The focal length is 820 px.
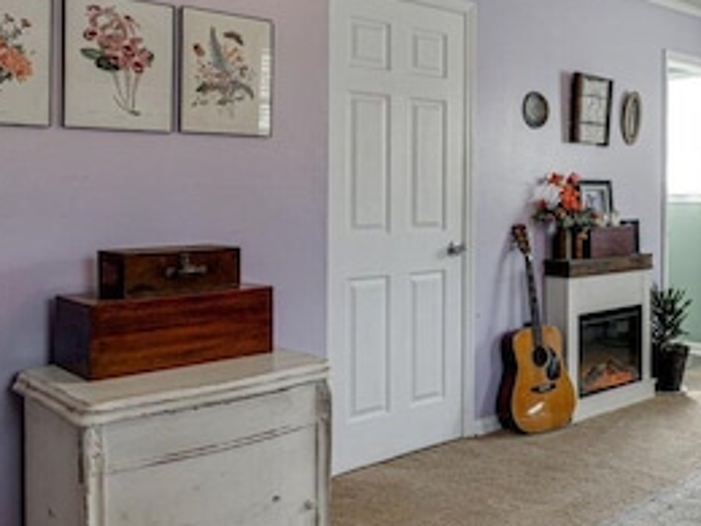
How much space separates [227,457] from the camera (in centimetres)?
206

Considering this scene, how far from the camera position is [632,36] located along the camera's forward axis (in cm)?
468

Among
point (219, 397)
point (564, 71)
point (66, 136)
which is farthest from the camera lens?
point (564, 71)

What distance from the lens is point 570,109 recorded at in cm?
435

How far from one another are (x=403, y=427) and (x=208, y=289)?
1794 millimetres

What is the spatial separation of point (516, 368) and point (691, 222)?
2.46 m

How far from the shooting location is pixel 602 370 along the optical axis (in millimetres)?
4361

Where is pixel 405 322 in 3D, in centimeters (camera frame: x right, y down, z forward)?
(27, 27, 383)

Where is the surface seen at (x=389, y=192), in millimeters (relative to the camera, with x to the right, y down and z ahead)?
(190, -317, 3735)

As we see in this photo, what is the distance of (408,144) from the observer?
3.76 metres

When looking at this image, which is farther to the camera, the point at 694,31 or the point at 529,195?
the point at 694,31

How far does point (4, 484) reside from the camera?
237 centimetres

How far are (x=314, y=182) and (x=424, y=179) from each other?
1.11 meters

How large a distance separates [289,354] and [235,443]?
32 centimetres

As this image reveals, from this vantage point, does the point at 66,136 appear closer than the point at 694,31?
Yes

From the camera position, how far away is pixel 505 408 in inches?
161

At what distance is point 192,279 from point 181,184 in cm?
41

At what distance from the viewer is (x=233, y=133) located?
105 inches

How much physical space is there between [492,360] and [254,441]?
2.23 m

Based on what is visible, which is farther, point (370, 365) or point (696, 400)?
point (696, 400)

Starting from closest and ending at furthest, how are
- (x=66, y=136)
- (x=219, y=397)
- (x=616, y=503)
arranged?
(x=219, y=397)
(x=66, y=136)
(x=616, y=503)

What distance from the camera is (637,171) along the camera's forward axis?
188 inches

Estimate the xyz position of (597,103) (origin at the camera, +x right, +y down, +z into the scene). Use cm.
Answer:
(139, -90, 444)
